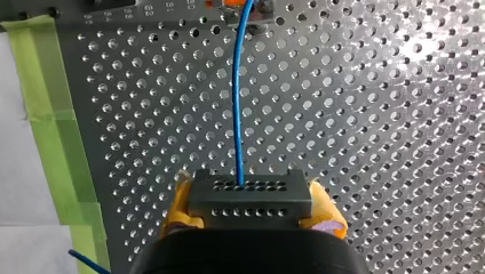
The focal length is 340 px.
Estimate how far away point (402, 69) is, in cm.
31.9
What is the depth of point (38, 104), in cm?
35.2
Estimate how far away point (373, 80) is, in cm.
32.4
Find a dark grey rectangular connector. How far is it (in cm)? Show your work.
Pixel: (267, 203)
Opposite edges: (189, 199), (310, 199)
Apparent span = 310 - 189 = 121 px
Real span: about 4.0 cm
Distance from the camera = focal length * real span / apparent span = 340 * 4.0 / 121 = 11.2 cm
